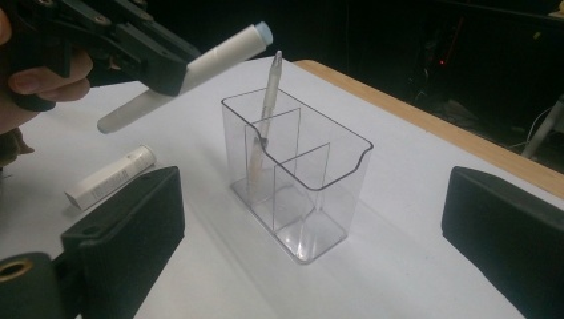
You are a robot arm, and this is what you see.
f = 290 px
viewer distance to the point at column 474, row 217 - 7 centimeters
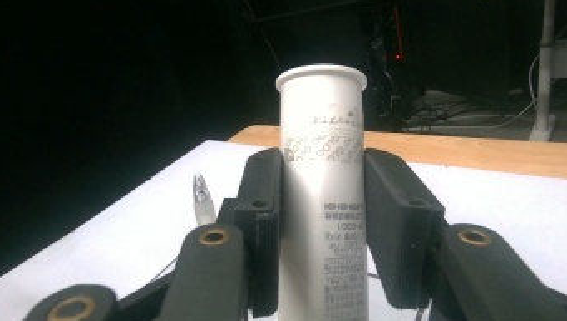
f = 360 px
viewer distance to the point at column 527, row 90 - 156 centimeters
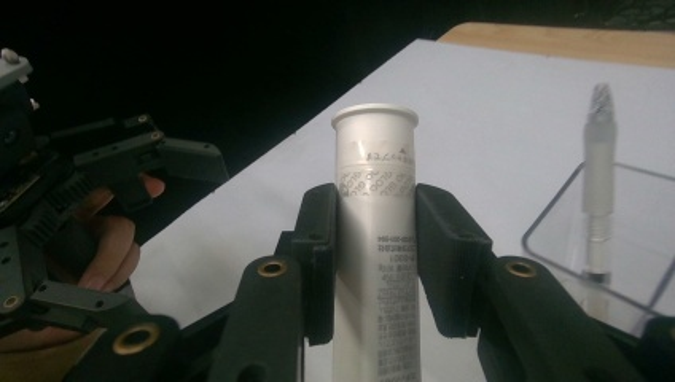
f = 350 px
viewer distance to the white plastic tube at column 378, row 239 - 8 centimeters
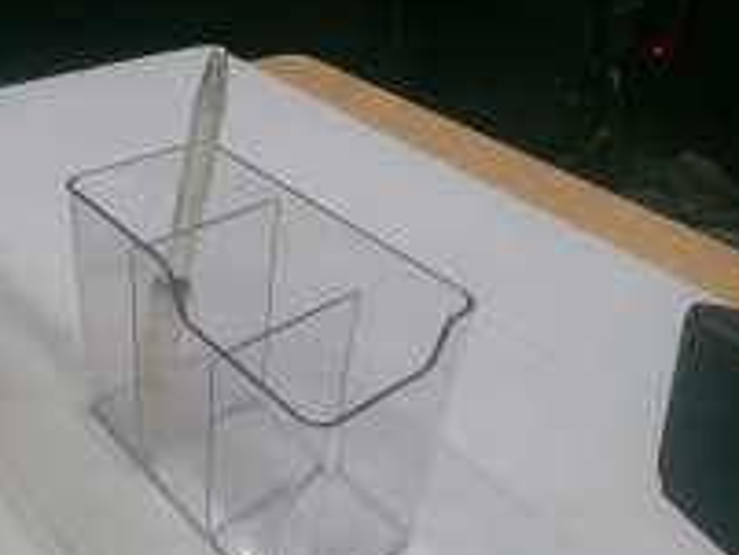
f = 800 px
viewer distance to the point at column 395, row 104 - 68 centimeters
